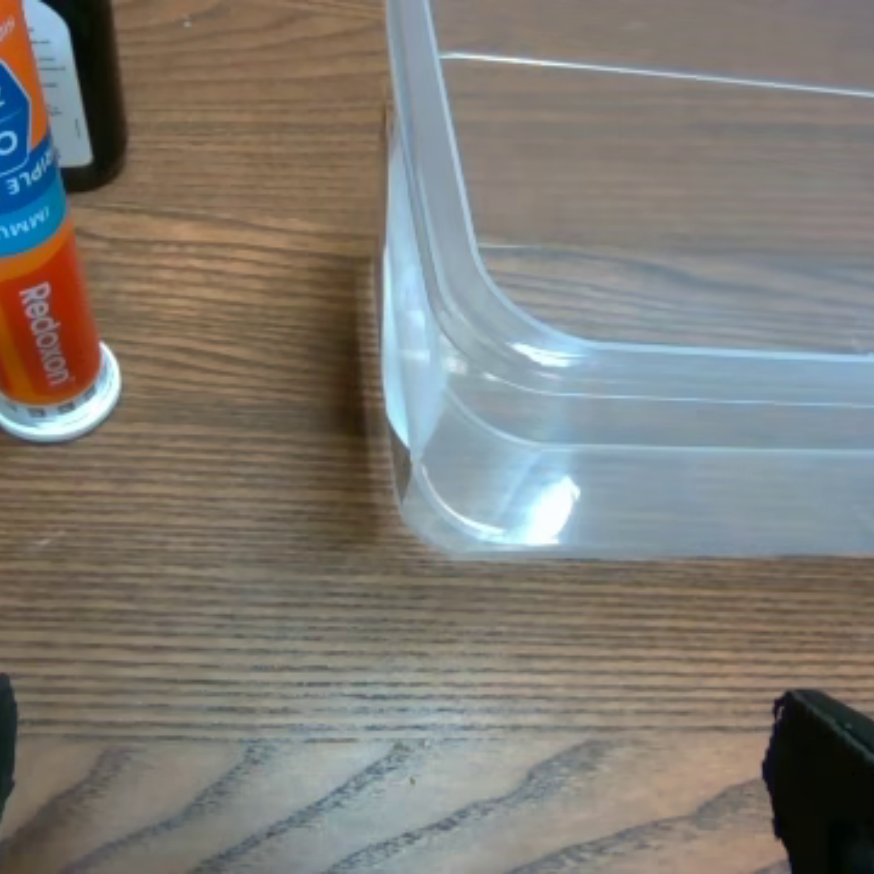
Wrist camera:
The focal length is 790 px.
The remaining forward travel before the fingers are even with the dark bottle is 16.8 centimetres.
Per the wrist feed, pointing the jaws at the dark bottle needs a move up.
The TCP must translate sideways to align with the dark bottle, by 8.4 centimetres to the left.
